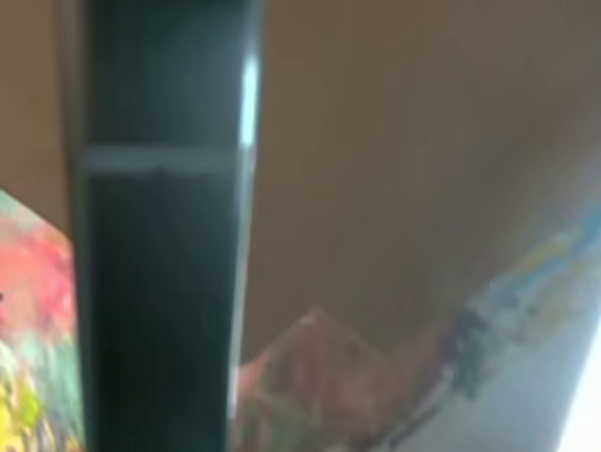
Give me the depth of the phone @ 162,196. Measure in cm. Answer in JSON.
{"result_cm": 4.7}
Give me the depth of point 577,253. Measure in cm. Answer in JSON.
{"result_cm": 266.2}
Give me the depth of point 10,37. Measure in cm. Answer in JSON.
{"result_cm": 82.1}
